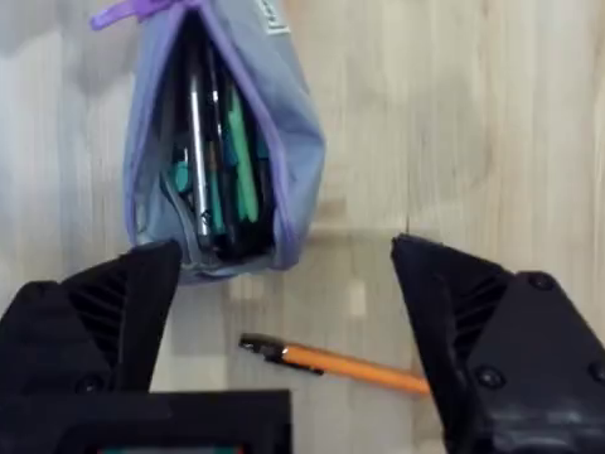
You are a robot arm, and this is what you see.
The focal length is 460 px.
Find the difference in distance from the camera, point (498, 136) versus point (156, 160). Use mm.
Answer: 69
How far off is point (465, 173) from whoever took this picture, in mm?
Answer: 339
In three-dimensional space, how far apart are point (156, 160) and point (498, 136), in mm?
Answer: 240
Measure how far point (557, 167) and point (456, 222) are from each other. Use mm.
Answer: 84
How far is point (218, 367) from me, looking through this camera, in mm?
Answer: 335
